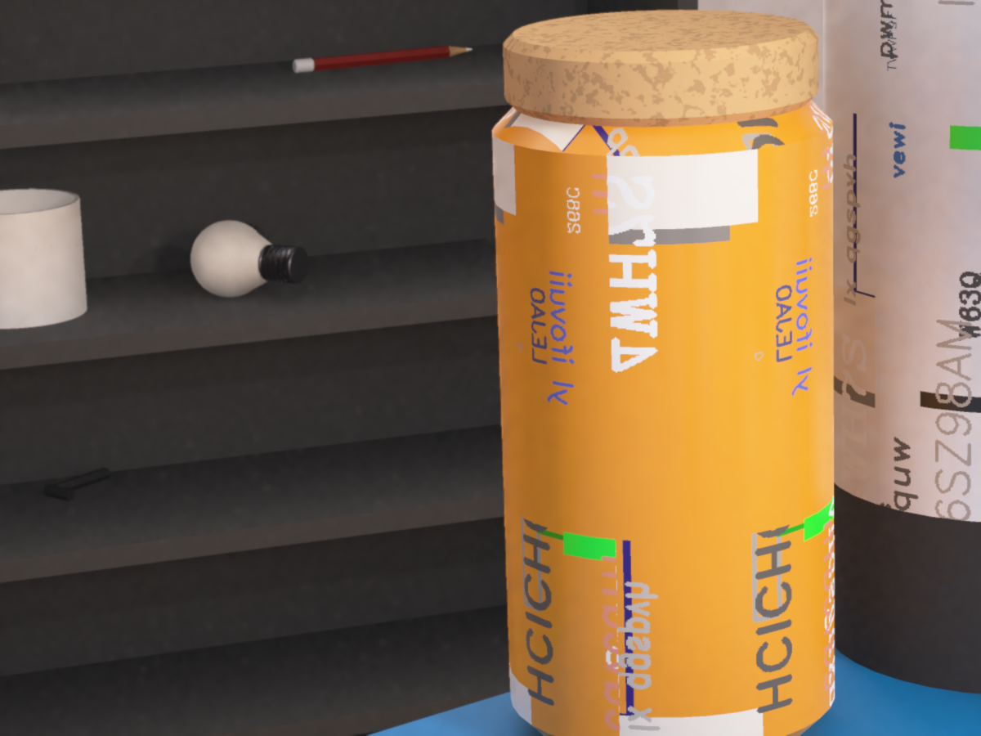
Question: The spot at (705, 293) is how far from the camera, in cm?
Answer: Looks like 58.3 cm.

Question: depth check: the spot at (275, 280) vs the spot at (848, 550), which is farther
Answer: The spot at (275, 280) is the farther one.

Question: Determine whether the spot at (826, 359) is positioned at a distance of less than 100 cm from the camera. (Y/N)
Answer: Y

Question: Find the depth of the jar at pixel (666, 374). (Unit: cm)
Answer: Its depth is about 58.7 cm.

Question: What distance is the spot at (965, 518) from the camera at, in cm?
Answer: Close to 64.2 cm.

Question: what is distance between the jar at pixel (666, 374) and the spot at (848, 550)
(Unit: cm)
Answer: Around 10.3 cm, point to point.

